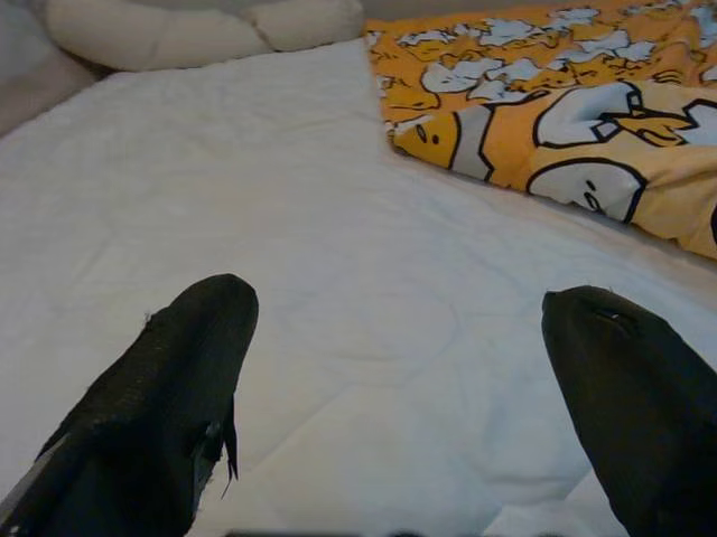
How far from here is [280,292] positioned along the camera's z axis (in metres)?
0.405

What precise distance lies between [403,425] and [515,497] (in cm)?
7.7

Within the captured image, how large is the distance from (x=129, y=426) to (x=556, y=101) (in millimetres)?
523

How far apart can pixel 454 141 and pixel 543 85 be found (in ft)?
0.876

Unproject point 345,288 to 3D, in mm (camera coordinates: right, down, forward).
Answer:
(-15, 18, 399)

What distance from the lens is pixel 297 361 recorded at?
0.343 metres

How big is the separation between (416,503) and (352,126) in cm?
54.0

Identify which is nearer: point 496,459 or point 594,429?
point 594,429

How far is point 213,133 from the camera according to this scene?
731 mm

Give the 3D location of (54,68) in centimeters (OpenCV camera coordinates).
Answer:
(-69.6, -45.0, 102.7)

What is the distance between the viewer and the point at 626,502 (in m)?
0.071

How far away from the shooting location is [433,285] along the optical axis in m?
0.389

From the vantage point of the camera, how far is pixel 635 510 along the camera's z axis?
69 mm

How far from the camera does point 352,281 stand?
1.327ft

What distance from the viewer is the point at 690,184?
0.350 metres

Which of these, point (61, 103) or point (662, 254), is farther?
point (61, 103)

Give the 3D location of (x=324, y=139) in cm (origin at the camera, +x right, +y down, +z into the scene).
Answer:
(-5.5, -18.4, 65.5)

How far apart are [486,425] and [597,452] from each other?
22.7cm

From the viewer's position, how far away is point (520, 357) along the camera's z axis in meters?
0.324

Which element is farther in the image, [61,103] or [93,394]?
[61,103]

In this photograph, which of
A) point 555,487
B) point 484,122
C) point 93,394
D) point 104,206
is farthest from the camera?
point 104,206

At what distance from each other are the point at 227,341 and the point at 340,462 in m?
0.229

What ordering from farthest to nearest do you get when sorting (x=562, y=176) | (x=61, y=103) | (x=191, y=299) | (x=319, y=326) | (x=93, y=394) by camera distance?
(x=61, y=103) > (x=562, y=176) > (x=319, y=326) > (x=191, y=299) > (x=93, y=394)
